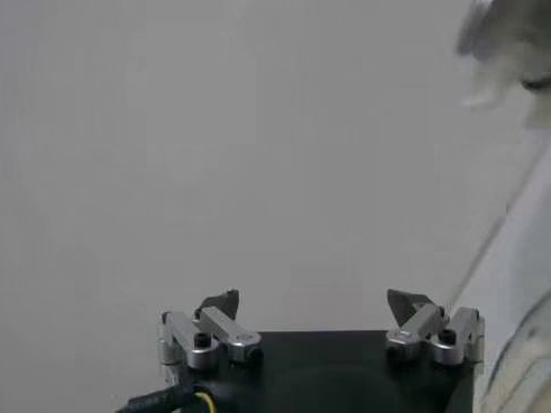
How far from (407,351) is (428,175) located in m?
0.532

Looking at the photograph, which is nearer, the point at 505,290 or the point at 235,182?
the point at 505,290

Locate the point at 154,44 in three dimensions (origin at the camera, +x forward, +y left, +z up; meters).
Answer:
(0.721, 0.232, 0.312)

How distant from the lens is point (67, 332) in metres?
0.869

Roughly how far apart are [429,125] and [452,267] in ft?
0.831

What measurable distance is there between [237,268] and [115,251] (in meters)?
0.278

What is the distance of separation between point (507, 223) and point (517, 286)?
14.8cm

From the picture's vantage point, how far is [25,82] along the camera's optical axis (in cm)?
79.5

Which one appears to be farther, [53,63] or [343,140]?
[53,63]

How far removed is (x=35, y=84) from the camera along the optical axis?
0.791 meters

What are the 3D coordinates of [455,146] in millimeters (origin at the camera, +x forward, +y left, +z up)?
(610, -305, 102)

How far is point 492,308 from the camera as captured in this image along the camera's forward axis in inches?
19.85

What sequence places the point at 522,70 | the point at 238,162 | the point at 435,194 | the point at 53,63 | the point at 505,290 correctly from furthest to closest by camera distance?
the point at 53,63 → the point at 238,162 → the point at 435,194 → the point at 505,290 → the point at 522,70

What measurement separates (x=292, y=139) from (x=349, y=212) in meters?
0.170

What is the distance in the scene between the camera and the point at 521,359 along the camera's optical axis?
1.276ft

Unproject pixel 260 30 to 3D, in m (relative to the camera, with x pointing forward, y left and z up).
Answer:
(0.666, 0.025, 0.316)

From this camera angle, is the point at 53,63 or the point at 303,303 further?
the point at 53,63

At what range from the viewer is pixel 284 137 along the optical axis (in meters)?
0.682

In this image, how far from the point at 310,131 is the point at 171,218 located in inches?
13.08

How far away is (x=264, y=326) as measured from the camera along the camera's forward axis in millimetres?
741

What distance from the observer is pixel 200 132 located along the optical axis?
723 millimetres

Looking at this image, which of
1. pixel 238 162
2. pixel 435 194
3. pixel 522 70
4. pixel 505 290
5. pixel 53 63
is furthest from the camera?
pixel 53 63

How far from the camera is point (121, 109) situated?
2.476 ft
